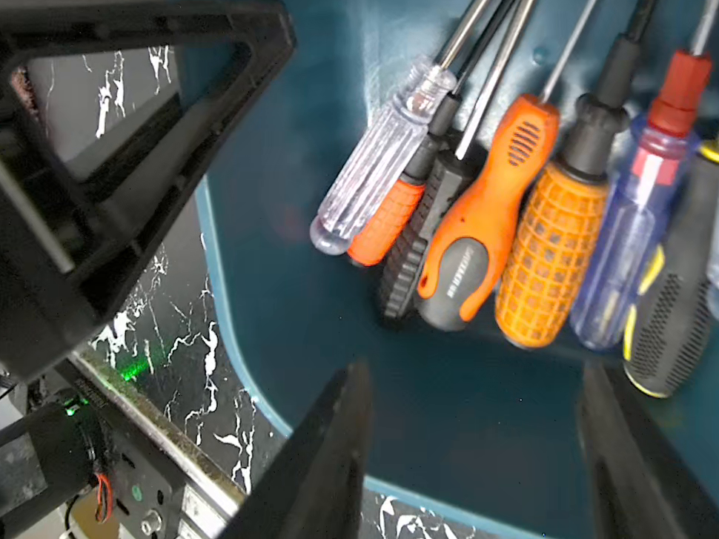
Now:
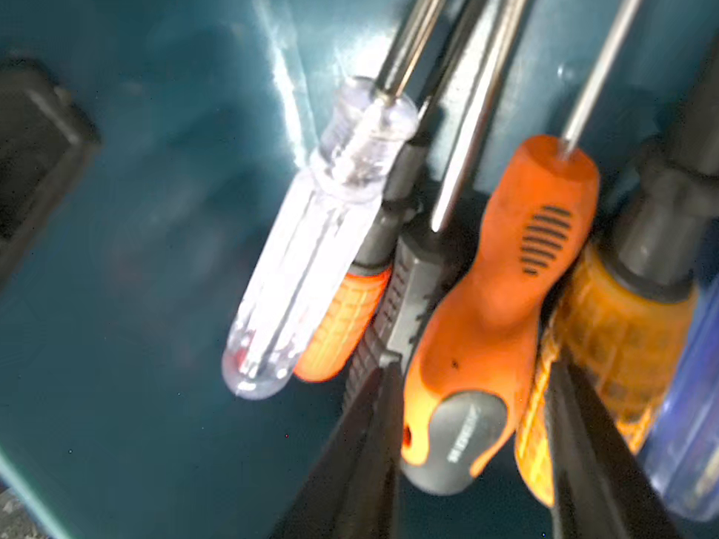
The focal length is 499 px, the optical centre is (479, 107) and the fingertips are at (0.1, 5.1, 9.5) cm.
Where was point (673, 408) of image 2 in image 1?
[591, 263]
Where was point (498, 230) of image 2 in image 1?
[495, 147]
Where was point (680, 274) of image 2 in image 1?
[597, 169]
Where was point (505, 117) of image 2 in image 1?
[505, 93]
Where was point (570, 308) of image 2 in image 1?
[536, 201]
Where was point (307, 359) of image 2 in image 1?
[363, 241]
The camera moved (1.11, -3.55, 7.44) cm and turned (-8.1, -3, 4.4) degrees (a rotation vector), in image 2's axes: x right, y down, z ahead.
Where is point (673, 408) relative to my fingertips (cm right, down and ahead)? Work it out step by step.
In image 1: (591, 263)
Lens distortion: small
Without the rotation = (591, 263) rotated by (8.1, 3, -4.4) degrees = (624, 180)
Parallax in y = 180 - 408 = -228 px
Pixels from centre = 180 - 107 = 73 px
Depth = (focal length * move down - pixels from centre * move ahead) / parallax = (499 * (-3.55) - 73 * 7.44) / (-228) = (-1771.45 - 543.12) / (-228) = -2314.57 / (-228) = 10.2 cm
Right of the camera ~ 3.9 cm
Down from the camera ~ 5.8 cm
Offset = (right, down, depth) - fingertips = (3.9, 5.8, 10.2) - (0.1, 5.1, 9.5) = (3.8, 0.7, 0.7) cm
Would closing now pinch that exact spot? maybe
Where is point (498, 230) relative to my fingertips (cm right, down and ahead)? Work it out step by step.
In image 1: (495, 147)
Lens distortion: small
Without the rotation = (495, 147) rotated by (8.1, 3, -4.4) degrees = (522, 74)
Parallax in y = 74 - 230 = -156 px
Pixels from centre = 74 - 107 = -33 px
Depth = (focal length * move down - pixels from centre * move ahead) / parallax = (499 * (-3.55) - (-33) * 7.44) / (-156) = (-1771.45 - (-245.52)) / (-156) = -1525.93 / (-156) = 9.8 cm
Right of the camera = (x - centre x) * depth / focal length = (498 - 479) * 9.8 / 499 = 0.4 cm
Down from the camera = (y - centre y) * depth / focal length = (230 - 107) * 9.8 / 499 = 2.4 cm
Offset = (right, down, depth) - fingertips = (0.4, 2.4, 9.8) - (0.1, 5.1, 9.5) = (0.3, -2.7, 0.3) cm
Would closing now pinch that exact spot? no
